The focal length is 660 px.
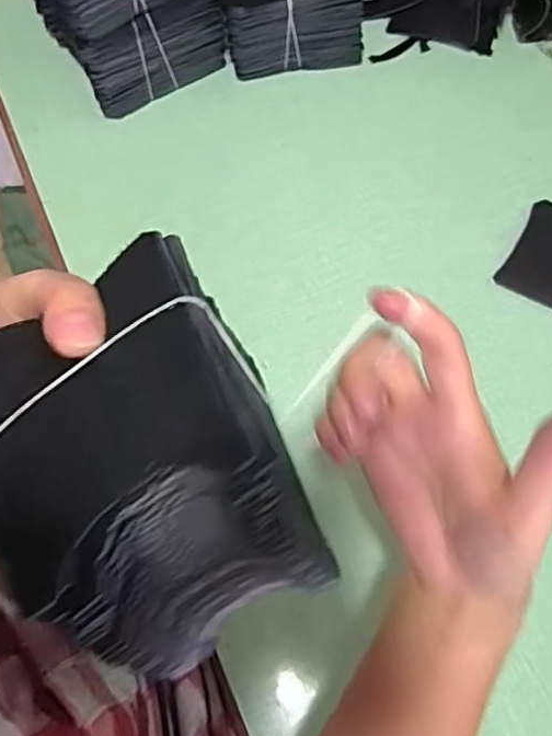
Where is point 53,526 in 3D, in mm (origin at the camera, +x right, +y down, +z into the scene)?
(-62, 43, 205)

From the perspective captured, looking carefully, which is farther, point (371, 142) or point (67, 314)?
point (371, 142)

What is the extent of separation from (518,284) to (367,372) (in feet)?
0.993

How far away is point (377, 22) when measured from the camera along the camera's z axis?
2.065 ft

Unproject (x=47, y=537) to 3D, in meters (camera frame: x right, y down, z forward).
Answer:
(-0.063, 0.046, 0.203)

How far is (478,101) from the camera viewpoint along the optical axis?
0.597 m

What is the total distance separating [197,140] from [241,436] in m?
0.457

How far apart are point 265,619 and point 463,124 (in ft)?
1.482

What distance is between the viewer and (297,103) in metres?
0.600

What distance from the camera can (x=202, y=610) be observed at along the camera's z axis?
10.53 inches

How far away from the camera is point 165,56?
56.7 centimetres

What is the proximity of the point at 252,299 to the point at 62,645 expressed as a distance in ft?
1.014

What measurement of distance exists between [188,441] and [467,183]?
0.454 metres

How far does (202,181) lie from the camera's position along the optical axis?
583 mm

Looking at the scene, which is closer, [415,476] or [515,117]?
[415,476]

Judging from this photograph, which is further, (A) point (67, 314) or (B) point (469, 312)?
(B) point (469, 312)

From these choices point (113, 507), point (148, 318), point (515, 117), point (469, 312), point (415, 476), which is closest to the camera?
point (113, 507)

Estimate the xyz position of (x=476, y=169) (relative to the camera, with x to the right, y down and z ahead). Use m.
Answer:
(0.185, -0.183, 0.572)

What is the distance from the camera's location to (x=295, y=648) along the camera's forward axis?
0.462 metres

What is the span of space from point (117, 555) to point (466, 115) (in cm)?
52.8

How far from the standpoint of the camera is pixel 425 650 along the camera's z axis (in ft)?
1.077

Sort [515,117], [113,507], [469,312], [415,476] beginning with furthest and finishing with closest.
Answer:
[515,117] > [469,312] > [415,476] > [113,507]

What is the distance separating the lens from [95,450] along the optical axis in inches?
8.56
